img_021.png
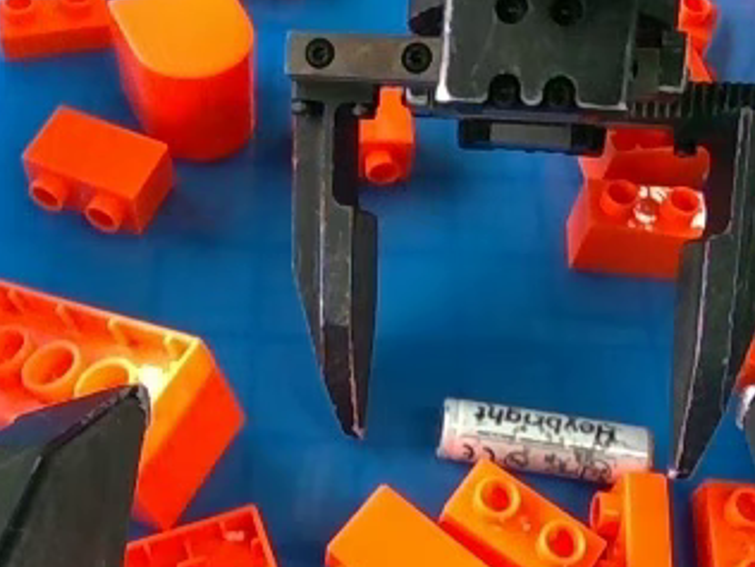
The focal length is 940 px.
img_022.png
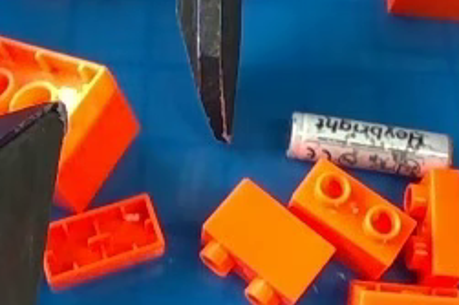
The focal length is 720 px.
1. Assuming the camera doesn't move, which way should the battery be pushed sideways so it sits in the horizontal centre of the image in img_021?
left
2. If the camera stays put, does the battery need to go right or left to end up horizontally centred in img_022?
left
